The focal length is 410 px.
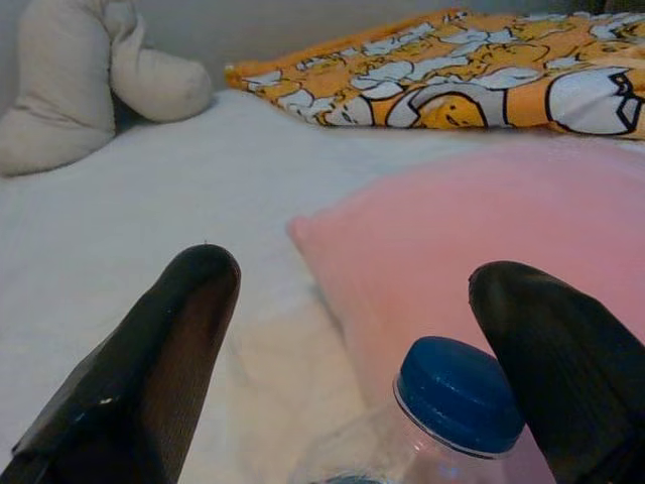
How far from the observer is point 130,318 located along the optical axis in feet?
0.230

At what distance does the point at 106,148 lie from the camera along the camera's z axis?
838mm

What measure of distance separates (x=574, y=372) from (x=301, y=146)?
627mm

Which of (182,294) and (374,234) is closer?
(182,294)

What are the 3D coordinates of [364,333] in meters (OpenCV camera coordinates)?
(0.019, 0.046, 0.209)

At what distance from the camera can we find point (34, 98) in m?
0.806

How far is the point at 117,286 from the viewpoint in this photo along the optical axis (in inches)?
17.36

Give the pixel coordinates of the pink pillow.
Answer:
[483,242]

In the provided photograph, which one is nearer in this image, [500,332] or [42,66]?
[500,332]

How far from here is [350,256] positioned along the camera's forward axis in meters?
0.238

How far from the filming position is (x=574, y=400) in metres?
0.068

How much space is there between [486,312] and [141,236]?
50.6cm

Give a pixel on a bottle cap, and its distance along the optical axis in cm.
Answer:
[458, 394], 9.0 cm

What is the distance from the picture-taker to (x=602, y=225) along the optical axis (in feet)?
0.560

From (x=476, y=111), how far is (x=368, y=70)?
0.401m

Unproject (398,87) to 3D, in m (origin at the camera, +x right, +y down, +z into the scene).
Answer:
(0.107, -0.234, 0.617)

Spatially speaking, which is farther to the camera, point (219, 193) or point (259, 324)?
point (219, 193)

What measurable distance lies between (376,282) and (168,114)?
31.99 inches

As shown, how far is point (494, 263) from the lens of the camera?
0.098m
